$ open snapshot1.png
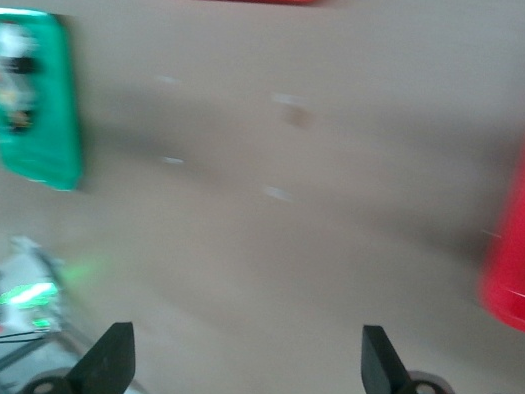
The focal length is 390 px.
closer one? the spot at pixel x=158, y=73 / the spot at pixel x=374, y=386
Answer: the spot at pixel x=374, y=386
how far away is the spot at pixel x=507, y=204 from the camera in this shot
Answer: 0.39 meters
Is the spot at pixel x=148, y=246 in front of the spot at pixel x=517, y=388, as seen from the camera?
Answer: no
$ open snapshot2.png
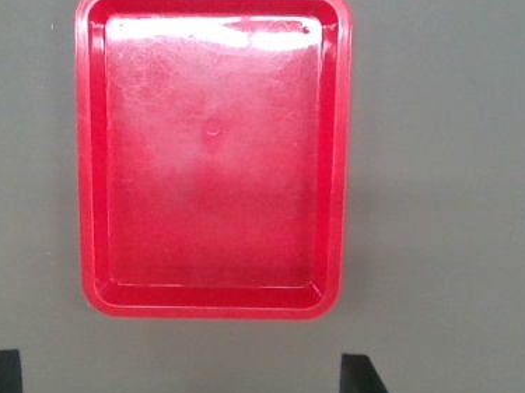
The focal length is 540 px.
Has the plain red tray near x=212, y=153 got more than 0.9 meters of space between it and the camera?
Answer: no
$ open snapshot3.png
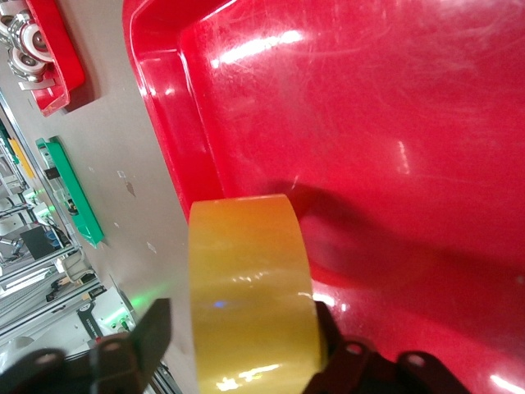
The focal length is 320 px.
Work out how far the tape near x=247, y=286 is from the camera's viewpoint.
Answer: 0.12 meters
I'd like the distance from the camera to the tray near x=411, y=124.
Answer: 0.12 meters
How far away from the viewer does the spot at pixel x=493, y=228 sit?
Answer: 0.12 meters
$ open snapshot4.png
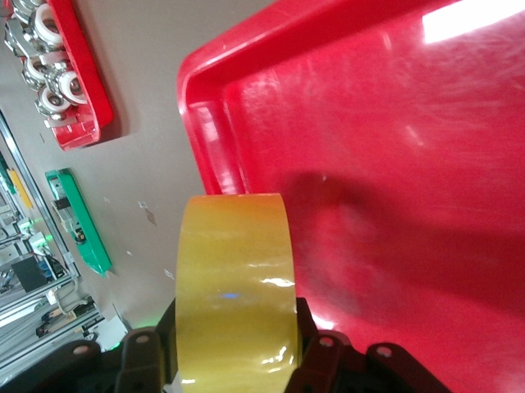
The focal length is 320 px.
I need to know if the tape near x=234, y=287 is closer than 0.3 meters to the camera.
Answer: yes
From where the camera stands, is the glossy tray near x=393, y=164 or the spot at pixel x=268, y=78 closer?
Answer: the glossy tray near x=393, y=164
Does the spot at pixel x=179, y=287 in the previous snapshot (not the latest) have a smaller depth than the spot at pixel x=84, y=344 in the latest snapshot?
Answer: no
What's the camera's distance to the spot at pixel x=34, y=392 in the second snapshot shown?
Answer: 0.60 meters
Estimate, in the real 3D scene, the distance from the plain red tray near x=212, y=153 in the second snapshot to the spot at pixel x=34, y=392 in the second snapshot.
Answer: 0.34 meters
